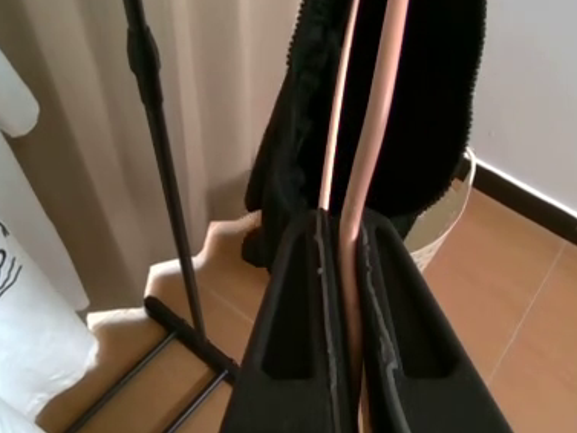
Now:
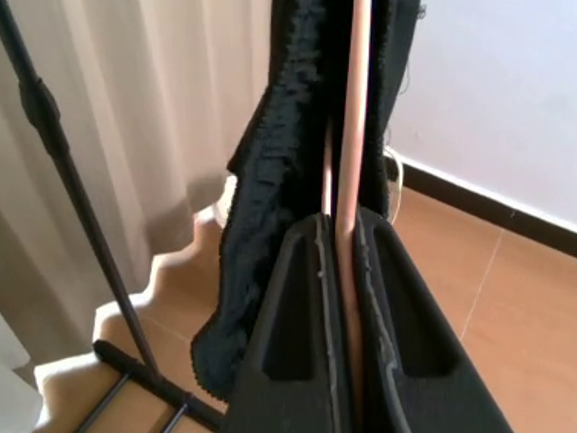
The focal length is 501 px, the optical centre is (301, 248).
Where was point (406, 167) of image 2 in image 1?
[478, 167]
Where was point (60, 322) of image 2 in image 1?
[119, 273]
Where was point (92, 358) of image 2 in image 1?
[141, 313]
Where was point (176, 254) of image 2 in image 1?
[232, 223]
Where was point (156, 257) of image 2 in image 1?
[212, 224]
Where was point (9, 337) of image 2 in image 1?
[75, 280]
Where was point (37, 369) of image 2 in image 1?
[90, 316]
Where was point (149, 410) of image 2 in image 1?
[190, 371]
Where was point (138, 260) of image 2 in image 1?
[196, 224]
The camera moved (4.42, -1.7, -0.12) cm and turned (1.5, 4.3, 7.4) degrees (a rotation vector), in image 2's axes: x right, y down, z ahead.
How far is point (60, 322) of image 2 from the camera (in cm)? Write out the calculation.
Same point in image 1: (119, 273)
Lens distortion: small
Corrected for the turn = (119, 273) rotated by (-1.5, -4.3, -7.4) degrees = (81, 314)
Parallax in x = 81 − 60 = 21 px
Pixels from centre = 81 − 301 = -220 px
Depth = (focal length × move right − pixels from centre × move ahead) ÷ parallax = (501 × 4.42 − (-220) × (-0.12)) ÷ 21 = (2214.42 − 26.4) ÷ 21 = 2188.02 ÷ 21 = 104.2 cm
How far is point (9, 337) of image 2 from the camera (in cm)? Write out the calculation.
Same point in image 1: (75, 280)
Lens distortion: small
Corrected for the turn = (75, 280) rotated by (-1.5, -4.3, -7.4) degrees = (35, 327)
Parallax in x = 35 − 9 = 26 px
Pixels from centre = 35 − 301 = -266 px
Depth = (focal length × move right − pixels from centre × move ahead) ÷ parallax = (501 × 4.42 − (-266) × (-0.12)) ÷ 26 = (2214.42 − 31.92) ÷ 26 = 2182.5 ÷ 26 = 83.9 cm
